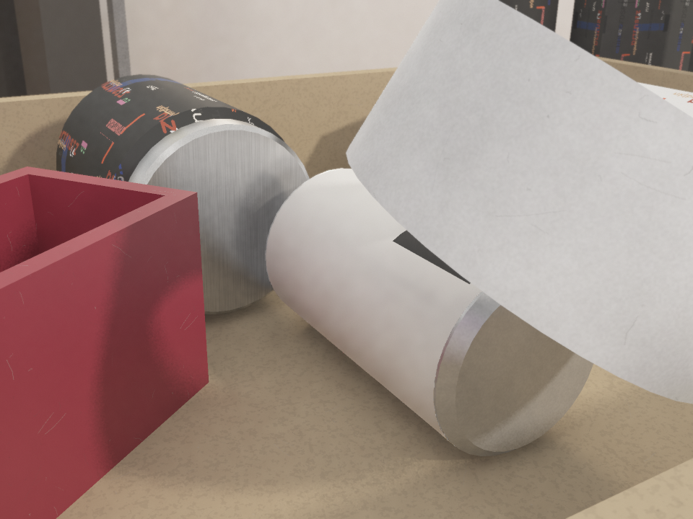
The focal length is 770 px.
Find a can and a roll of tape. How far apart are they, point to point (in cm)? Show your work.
Can: at (416, 320), depth ≈ 23.0 cm
Roll of tape: at (543, 186), depth ≈ 14.7 cm
Offset in the image plane ≈ 3.6 cm
Depth offset = 23.0 − 14.7 = 8.3 cm
Distance = √(offset in the image plane² + depth offset²) = √(3.6² + 8.3²) = 9.0 cm
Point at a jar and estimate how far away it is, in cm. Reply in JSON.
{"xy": [193, 158], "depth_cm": 29.8}
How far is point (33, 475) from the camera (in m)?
0.207
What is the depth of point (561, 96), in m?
0.145
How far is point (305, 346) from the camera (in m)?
0.313
